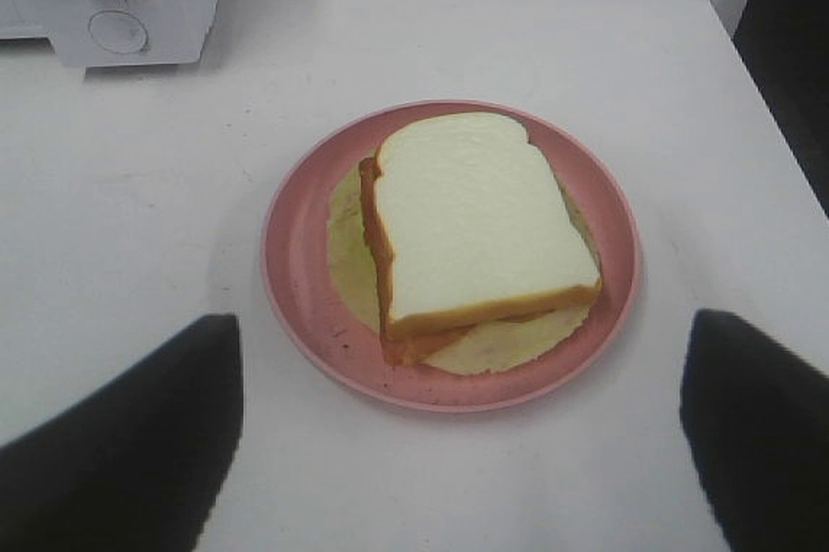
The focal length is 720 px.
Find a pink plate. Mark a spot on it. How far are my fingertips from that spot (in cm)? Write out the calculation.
Where the fingertips would meet: at (465, 364), depth ≈ 12.0 cm
Pink plate: at (323, 328), depth ≈ 38.2 cm
Forward = object depth − fingertip depth = 38.2 − 12.0 = 26.2 cm
Right of the fingertips ≈ -7.4 cm
Down from the fingertips ≈ 4.9 cm
Straight-line distance = √(forward² + right² + down²) = √(26.2² + (-7.4)² + 4.9²) = 27.7 cm
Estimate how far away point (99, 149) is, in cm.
47.6
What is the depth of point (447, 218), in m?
0.377
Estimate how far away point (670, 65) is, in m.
0.540
